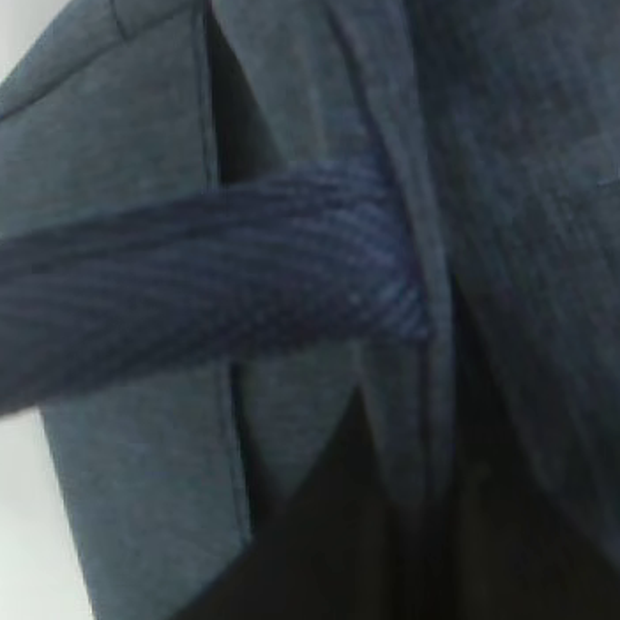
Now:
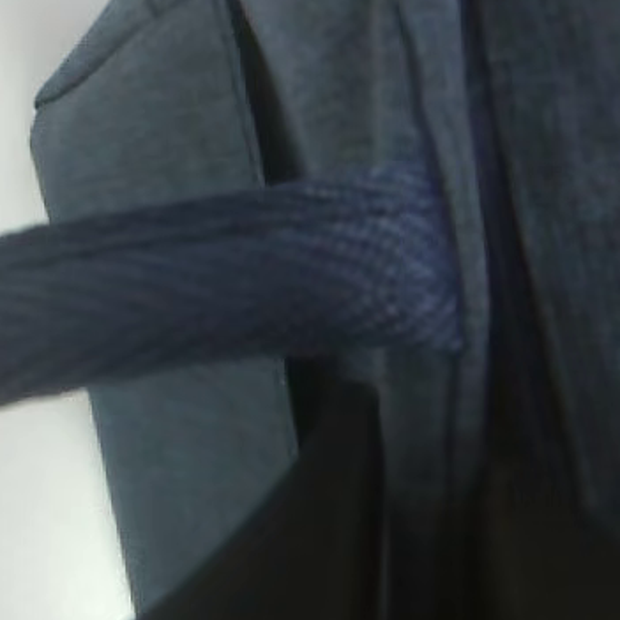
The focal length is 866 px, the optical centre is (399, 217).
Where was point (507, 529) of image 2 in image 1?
on the gripper
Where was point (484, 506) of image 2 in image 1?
on the gripper
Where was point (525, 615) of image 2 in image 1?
on the gripper
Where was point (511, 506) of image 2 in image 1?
on the gripper
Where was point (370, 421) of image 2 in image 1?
on the gripper
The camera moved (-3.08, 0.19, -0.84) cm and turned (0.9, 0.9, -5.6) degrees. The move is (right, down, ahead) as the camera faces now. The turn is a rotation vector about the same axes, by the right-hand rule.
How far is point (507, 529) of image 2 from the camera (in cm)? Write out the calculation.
In image 1: it moves with the camera, so can't triangulate
Depth by eye ≈ 8.2 cm
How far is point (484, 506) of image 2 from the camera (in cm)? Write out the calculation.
In image 1: it moves with the camera, so can't triangulate
Depth by eye ≈ 8.7 cm
